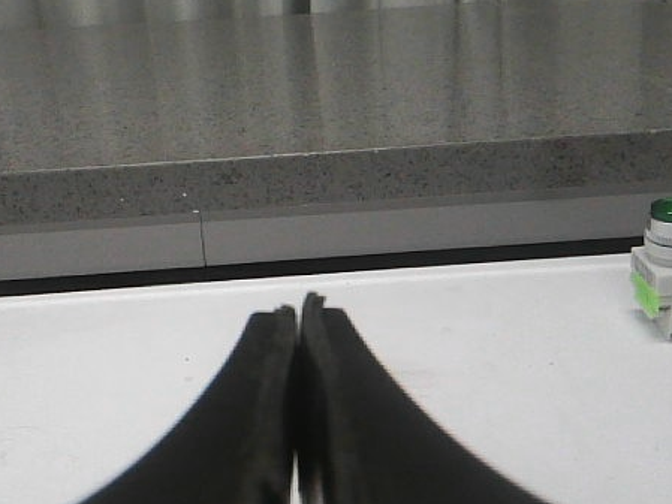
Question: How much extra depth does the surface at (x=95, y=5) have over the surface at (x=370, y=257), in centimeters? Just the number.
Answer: 48.5

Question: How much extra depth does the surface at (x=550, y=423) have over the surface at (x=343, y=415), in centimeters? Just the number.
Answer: 31.2

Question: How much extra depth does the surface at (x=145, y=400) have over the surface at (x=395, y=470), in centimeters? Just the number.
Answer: 35.3

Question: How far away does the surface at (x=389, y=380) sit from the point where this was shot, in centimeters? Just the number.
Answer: 9.7

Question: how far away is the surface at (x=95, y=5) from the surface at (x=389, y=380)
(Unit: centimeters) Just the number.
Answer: 108.5

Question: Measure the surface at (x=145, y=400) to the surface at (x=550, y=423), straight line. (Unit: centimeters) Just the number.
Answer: 22.2

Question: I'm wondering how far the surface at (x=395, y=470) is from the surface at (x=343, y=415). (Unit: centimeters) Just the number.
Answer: 1.3

